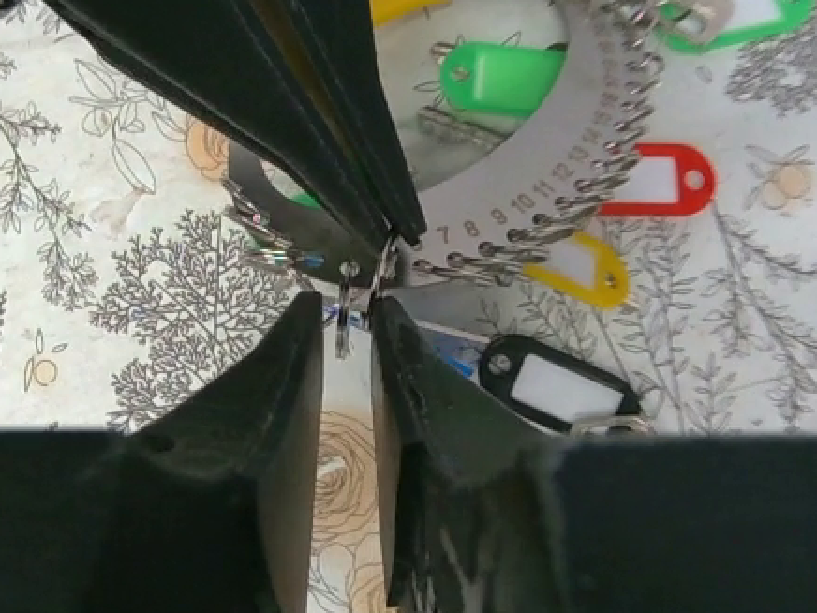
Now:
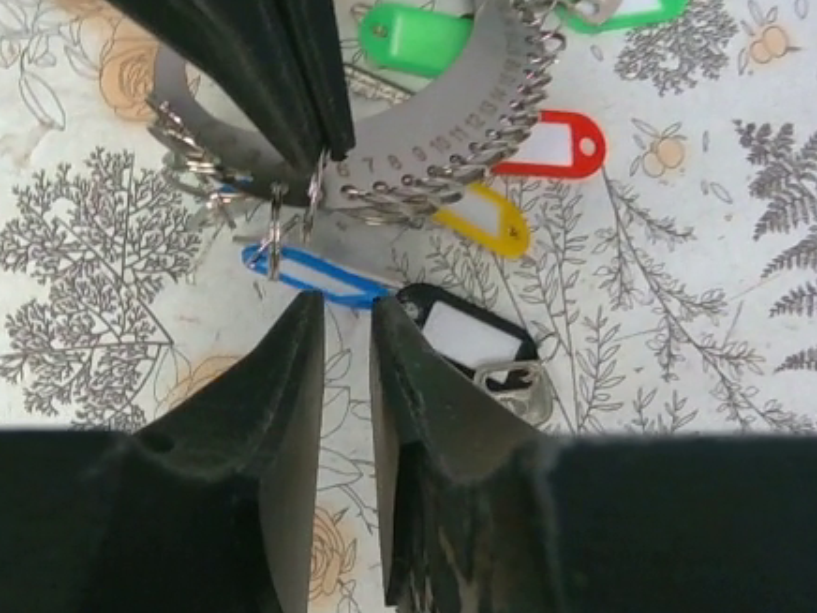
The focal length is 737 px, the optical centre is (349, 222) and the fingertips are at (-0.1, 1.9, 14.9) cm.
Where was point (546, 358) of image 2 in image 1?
[651, 411]
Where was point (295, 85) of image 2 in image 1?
[355, 187]
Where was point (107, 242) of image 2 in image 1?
[200, 302]
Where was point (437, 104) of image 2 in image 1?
[516, 163]
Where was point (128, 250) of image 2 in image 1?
[219, 309]
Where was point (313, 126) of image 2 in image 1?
[379, 219]
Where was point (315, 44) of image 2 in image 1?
[373, 149]
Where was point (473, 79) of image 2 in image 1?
[561, 123]
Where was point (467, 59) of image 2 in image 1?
[557, 96]
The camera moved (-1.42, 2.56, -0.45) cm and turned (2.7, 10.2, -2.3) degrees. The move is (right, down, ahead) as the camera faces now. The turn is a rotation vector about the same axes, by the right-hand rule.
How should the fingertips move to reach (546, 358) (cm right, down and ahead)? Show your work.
Same point in image 1: (651, 411)
Lens distortion: small
With the camera's turn undone = (651, 411) rotated by (-2.7, -10.2, 2.3) degrees = (502, 446)
Disparity in y = 446 - 358 = 88 px
Pixels from centre = 446 - 222 = 224 px
Depth = (focal length · move down - pixels from centre · move ahead) / disparity = (737 · 2.56 - 224 · (-0.45)) / 88 = (1886.72 - (-100.8)) / 88 = 1987.52 / 88 = 22.6 cm
Right of the camera = (x - centre x) · depth / focal length = (546 - 349) · 22.6 / 737 = 6.0 cm
Down from the camera = (y - centre y) · depth / focal length = (358 - 222) · 22.6 / 737 = 4.2 cm
Offset = (right, down, depth) - fingertips = (6.0, 4.2, 22.6) - (-0.1, 1.9, 14.9) = (6.1, 2.3, 7.7) cm
Is that point where the fingertips would close? no
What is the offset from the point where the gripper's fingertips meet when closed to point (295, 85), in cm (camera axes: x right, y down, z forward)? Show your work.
Same point in image 1: (355, 187)
Lens distortion: small
With the camera's turn undone = (355, 187) rotated by (-2.7, -10.2, 2.3) degrees = (223, 219)
Disparity in y = 219 - 85 = 134 px
Pixels from centre = 219 - 222 = -3 px
Depth = (focal length · move down - pixels from centre · move ahead) / disparity = (737 · 2.56 - (-3) · (-0.45)) / 134 = (1886.72 - 1.35) / 134 = 1885.37 / 134 = 14.1 cm
Right of the camera = (x - centre x) · depth / focal length = (295 - 349) · 14.1 / 737 = -1.0 cm
Down from the camera = (y - centre y) · depth / focal length = (85 - 222) · 14.1 / 737 = -2.6 cm
Offset = (right, down, depth) - fingertips = (-1.0, -2.6, 14.1) - (-0.1, 1.9, 14.9) = (-0.9, -4.5, -0.8) cm
Is that point where the fingertips would close? no
